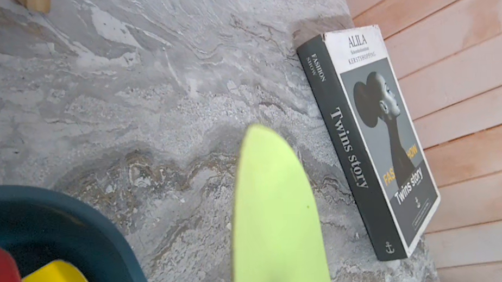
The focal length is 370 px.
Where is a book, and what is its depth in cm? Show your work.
Location: (345, 61)
Endpoints: (334, 31), (417, 243)
Size in pixels = sqrt((417 - 334)^2 + (243 - 31)^2) = 228 px
Physical size: about 26.7 cm
Distance from the camera = focal length * physical size / size in pixels = 370 * 26.7 / 228 = 43.3 cm
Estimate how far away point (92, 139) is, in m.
0.231
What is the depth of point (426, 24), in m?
0.573
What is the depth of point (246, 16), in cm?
37.9
